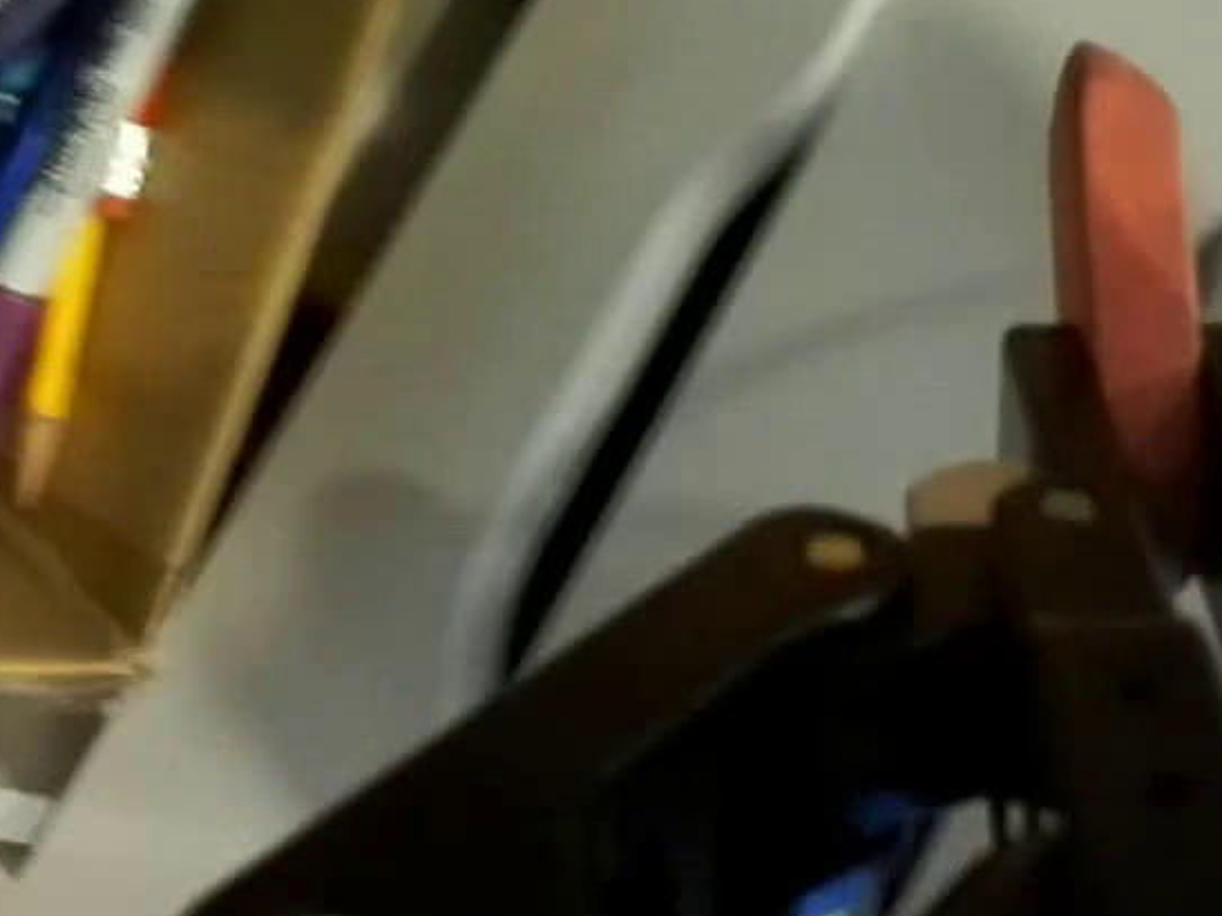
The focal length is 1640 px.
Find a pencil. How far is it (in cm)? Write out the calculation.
Position in the image: (65, 322)
Opposite edges: (27, 509), (84, 224)
Apparent span = √((84 - 27)² + (509 - 224)²) = 291 px
Actual span ≈ 5.7 cm
Distance = focal length · actual span / apparent span = 1640 · 5.7 / 291 = 32.1 cm
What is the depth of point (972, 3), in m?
0.350
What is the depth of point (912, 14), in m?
0.358
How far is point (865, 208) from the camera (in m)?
0.341
